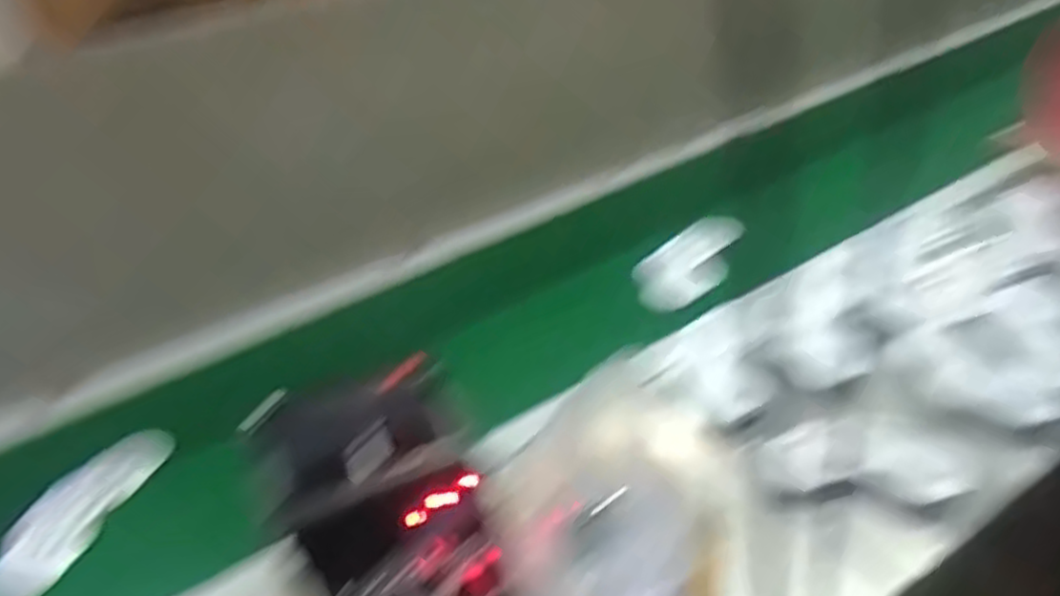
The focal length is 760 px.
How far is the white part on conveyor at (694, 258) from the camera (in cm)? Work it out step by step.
Endpoints: (639, 301), (744, 226)
Actual span ~ 14.9 cm
Span in the image = sqrt((744 - 639)**2 + (301 - 226)**2) = 129 px
Distance = focal length * actual span / span in the image = 760 * 14.9 / 129 = 87.8 cm
